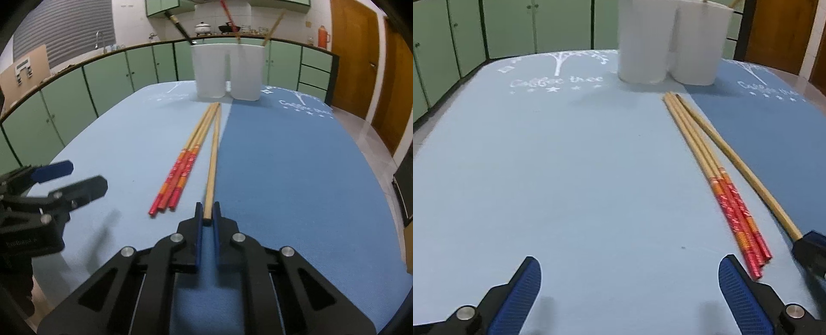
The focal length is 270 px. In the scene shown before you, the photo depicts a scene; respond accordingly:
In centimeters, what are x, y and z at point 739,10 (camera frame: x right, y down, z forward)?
(86.8, -119.4, 156.4)

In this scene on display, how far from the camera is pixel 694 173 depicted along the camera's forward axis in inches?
8.31

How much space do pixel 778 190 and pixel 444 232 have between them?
271 millimetres

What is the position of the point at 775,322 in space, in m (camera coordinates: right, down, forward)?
(0.049, 0.048, 0.062)

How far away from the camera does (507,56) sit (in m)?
1.968

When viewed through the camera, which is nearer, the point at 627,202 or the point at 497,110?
the point at 627,202

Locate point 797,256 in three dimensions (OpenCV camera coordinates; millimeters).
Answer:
(123, 60, 143)

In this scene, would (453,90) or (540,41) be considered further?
(540,41)

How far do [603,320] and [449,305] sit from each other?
0.309ft

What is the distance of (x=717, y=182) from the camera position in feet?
0.648

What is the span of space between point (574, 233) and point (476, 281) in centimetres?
7.2

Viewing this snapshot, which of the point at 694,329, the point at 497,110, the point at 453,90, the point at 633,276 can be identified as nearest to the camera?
the point at 694,329

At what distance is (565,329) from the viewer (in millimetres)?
116

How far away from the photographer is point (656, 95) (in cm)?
31.7

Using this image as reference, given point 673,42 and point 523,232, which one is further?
point 673,42

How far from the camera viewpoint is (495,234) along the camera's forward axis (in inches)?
6.27

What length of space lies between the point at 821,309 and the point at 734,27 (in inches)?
81.55

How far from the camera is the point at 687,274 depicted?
143mm

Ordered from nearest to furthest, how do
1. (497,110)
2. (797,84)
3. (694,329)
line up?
(694,329), (497,110), (797,84)

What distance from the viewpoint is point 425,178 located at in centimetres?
19.7

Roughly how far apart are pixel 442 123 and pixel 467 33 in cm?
189.7

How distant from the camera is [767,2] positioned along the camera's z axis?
188.3cm

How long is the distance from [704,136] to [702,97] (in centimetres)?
9.5
